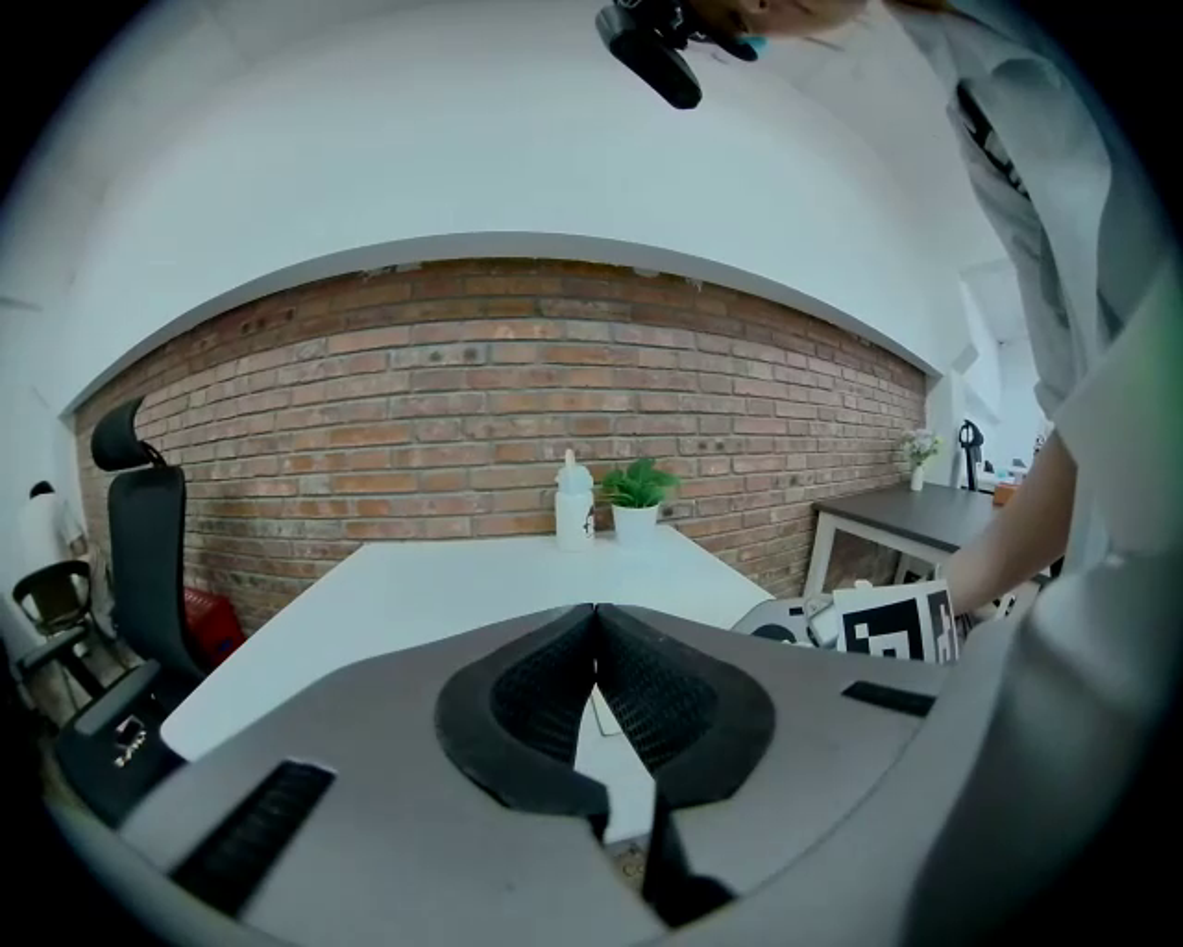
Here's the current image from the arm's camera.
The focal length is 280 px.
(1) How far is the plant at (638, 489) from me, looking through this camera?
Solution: 59.8 centimetres or so.
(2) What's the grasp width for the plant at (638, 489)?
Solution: 11.2 centimetres or so.
